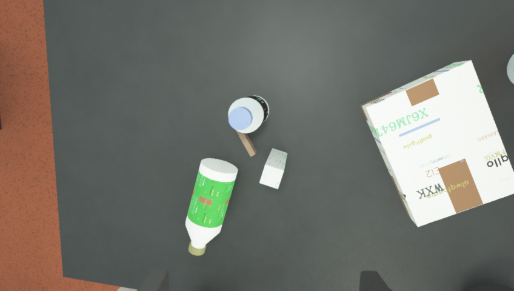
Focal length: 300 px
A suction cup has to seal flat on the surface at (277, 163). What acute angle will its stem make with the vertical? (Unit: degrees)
Around 90 degrees
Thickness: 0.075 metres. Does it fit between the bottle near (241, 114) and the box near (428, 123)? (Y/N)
Y
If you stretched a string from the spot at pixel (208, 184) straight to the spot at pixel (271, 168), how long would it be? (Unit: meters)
Around 0.123 metres
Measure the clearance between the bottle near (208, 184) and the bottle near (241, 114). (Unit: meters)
Around 0.079 metres
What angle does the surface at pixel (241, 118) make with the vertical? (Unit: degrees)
Around 90 degrees
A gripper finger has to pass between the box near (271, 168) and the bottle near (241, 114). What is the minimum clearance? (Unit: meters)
Around 0.047 metres
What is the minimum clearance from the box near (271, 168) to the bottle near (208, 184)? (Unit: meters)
Around 0.049 metres
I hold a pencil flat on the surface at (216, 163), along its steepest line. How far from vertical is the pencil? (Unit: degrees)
Around 0 degrees
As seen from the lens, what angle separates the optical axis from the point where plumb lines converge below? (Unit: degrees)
Around 14 degrees
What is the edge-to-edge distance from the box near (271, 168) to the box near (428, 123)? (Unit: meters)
Around 0.141 metres
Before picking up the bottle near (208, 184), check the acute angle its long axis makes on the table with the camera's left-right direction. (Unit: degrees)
Around 74 degrees
